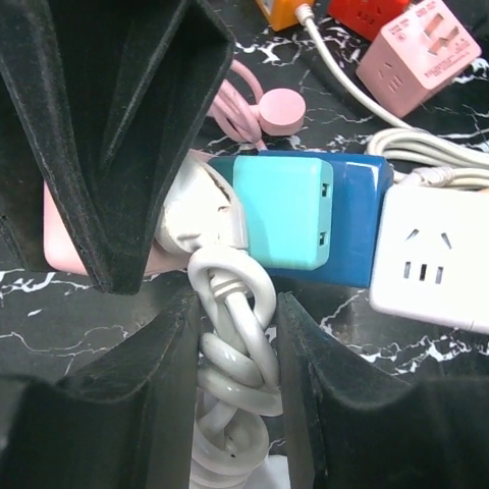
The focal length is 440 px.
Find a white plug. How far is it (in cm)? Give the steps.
Pixel: (450, 252)
Edge pixels: (440, 324), (461, 192)
Apparent size = √((461 - 440)² + (324 - 192)²) = 134 px
Physical size ≈ 5.1 cm
Depth = focal length · physical size / apparent size = 440 · 5.1 / 134 = 16.7 cm
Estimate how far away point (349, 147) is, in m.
0.373
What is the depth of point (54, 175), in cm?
9.7
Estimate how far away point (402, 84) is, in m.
0.341
